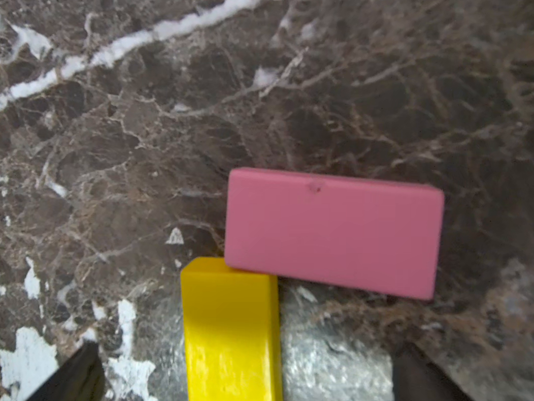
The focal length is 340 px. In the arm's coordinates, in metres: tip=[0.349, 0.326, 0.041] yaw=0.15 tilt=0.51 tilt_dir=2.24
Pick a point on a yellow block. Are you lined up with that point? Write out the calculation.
Yellow block: at (234, 365)
Where the gripper would land: (257, 341)
Error right in the image: about -0.008 m
Error up in the image: about -0.009 m
Image right, in the arm's axes = (cos(yaw), sin(yaw)) = (cos(0.15), sin(0.15)) = (0.989, 0.149)
Image up, in the arm's axes = (-sin(yaw), cos(yaw)) = (-0.149, 0.989)
Move = error right * image right + error up * image up = -0.008 * (0.989, 0.149) + (-0.009) * (-0.149, 0.989) = (-0.007, -0.010) m
Goal = tip + move = (0.349, 0.326) + (-0.007, -0.010) = (0.342, 0.316) m
Distance to move = sqrt((-0.007)^2 + (-0.010)^2) = 0.012 m
Lined up (within 0.02 m)? 0.012 < 0.02, so yes
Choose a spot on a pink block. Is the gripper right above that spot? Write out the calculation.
Pink block: at (334, 233)
Where the gripper would land: (257, 341)
Error right in the image: about 0.022 m
Error up in the image: about 0.033 m
Image right, in the arm's axes = (cos(yaw), sin(yaw)) = (cos(0.15), sin(0.15)) = (0.989, 0.149)
Image up, in the arm's axes = (-sin(yaw), cos(yaw)) = (-0.149, 0.989)
Move = error right * image right + error up * image up = 0.022 * (0.989, 0.149) + 0.033 * (-0.149, 0.989) = (0.017, 0.036) m
Goal = tip + move = (0.349, 0.326) + (0.017, 0.036) = (0.366, 0.362) m
Distance to move = sqrt(0.017^2 + 0.036^2) = 0.040 m
Lined up (within 0.02 m)? 0.040 >= 0.02, so no
